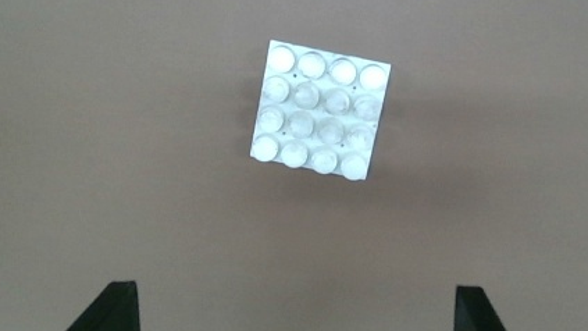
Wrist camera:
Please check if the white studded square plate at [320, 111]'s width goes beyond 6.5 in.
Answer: no
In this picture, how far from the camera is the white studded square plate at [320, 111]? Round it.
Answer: 56 cm
